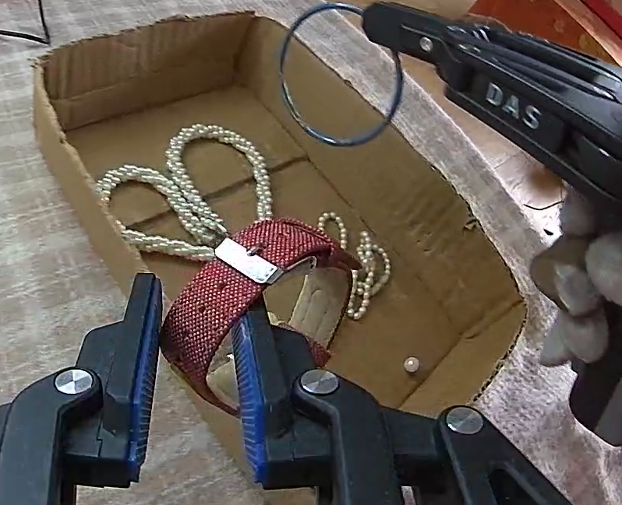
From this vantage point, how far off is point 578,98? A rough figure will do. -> about 12 centimetres
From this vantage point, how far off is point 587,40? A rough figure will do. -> about 127 centimetres
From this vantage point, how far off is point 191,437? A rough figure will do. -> about 21 centimetres
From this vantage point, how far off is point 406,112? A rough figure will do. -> about 40 centimetres
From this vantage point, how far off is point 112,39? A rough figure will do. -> about 23 centimetres
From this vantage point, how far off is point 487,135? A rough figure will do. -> about 116 centimetres
